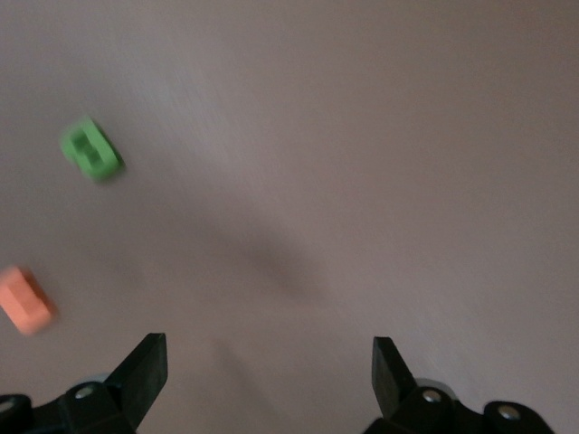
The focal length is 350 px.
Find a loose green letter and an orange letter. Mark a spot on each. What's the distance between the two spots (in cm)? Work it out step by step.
Loose green letter: pixel (90, 148), depth ≈ 20.8 cm
Orange letter: pixel (24, 300), depth ≈ 20.2 cm
Gap across the image ≈ 9.6 cm
Depth gap = 20.8 - 20.2 = 0.6 cm
Straight-line distance = √(gap across the image² + depth gap²) = √(9.6² + 0.6²) = 9.6 cm
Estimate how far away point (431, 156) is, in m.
0.222
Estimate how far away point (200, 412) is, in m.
0.210
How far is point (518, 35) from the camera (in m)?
0.228
